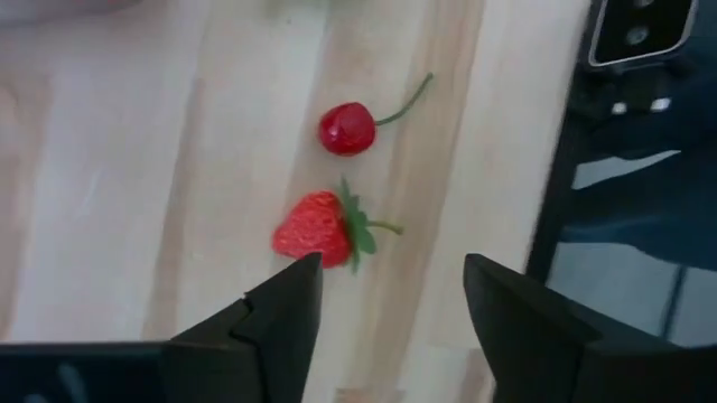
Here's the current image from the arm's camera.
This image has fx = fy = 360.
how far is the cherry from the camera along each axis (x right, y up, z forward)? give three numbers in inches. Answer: -0.3, 1.2, 5.7
